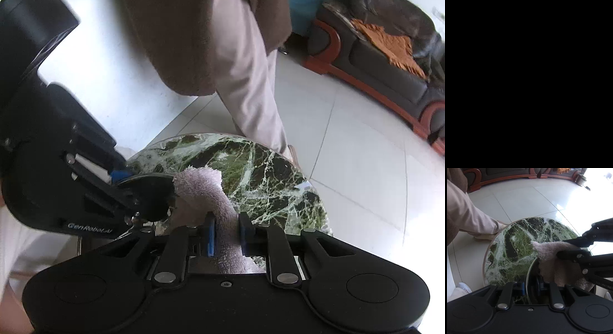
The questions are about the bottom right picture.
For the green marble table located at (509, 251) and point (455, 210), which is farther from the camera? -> Point (455, 210) is deeper.
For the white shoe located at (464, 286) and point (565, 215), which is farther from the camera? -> Point (565, 215) is deeper.
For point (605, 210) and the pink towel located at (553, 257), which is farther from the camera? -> Point (605, 210) is deeper.
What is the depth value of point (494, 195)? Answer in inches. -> I'd estimate 38.1 inches.
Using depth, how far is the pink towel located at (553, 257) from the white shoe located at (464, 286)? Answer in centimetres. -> Straight line: 63.9 centimetres.
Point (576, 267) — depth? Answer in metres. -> It's 0.148 metres away.
